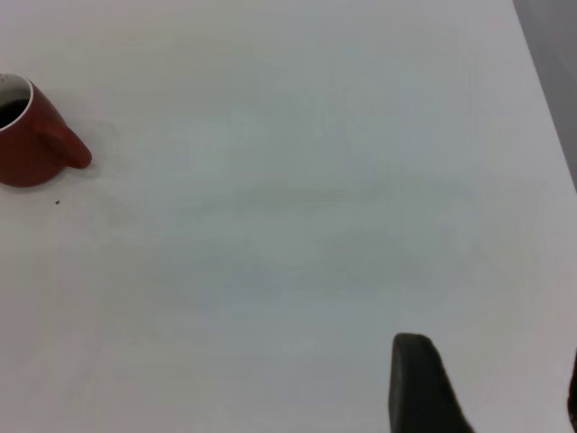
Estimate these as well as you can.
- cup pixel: (28, 143)
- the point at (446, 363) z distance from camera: 15in.
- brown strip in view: False.
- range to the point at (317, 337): 15in.
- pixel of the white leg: White leg not found.
